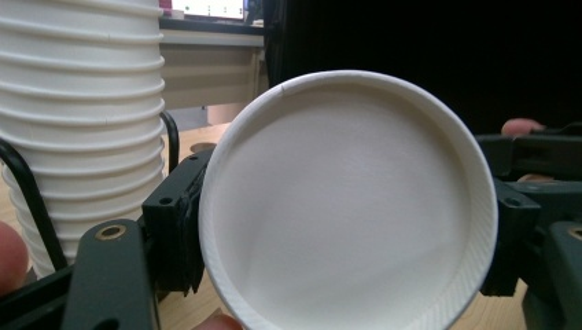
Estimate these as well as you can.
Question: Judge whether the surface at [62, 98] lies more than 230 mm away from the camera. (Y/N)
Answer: N

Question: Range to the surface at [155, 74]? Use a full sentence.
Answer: The distance from the camera to the surface at [155, 74] is 17.7 cm.

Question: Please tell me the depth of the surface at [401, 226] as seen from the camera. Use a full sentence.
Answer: The camera is separated from the surface at [401, 226] by 8.5 cm.

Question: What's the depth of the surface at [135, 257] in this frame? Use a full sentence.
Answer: The depth of the surface at [135, 257] is 6.1 cm.

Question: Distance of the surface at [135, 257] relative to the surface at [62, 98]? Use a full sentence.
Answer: The vector from the surface at [62, 98] to the surface at [135, 257] has a length of 12.0 cm.

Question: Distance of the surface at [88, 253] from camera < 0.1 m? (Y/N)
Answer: Y

